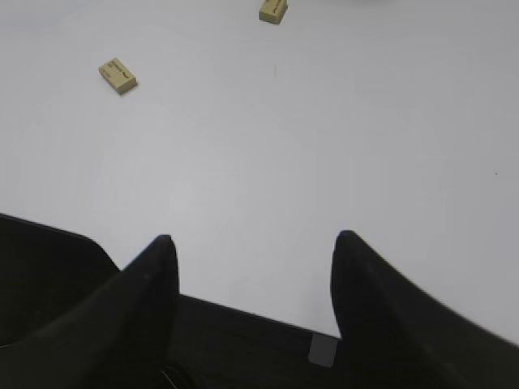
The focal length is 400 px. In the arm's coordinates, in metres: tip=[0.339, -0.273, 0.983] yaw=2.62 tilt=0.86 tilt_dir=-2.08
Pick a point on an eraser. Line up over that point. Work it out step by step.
Eraser: at (114, 72)
Where the gripper would land: (256, 326)
Offset right in the image ≈ -0.132 m
Offset up in the image ≈ 0.226 m
Image right, in the arm's axes = (cos(yaw), sin(yaw)) = (cos(2.62), sin(2.62)) = (-0.867, 0.498)
Image up, in the arm's axes = (-sin(yaw), cos(yaw)) = (-0.498, -0.867)
Move = offset right × image right + offset up × image up = -0.132 × (-0.867, 0.498) + 0.226 × (-0.498, -0.867) = (0.002, -0.262) m
Target = tip + move = (0.339, -0.273) + (0.002, -0.262) = (0.341, -0.535) m
Length of the move = √(0.002² + (-0.262)²) = 0.262 m
Lined up already (within 0.02 m)? 0.262 ≥ 0.02, so no
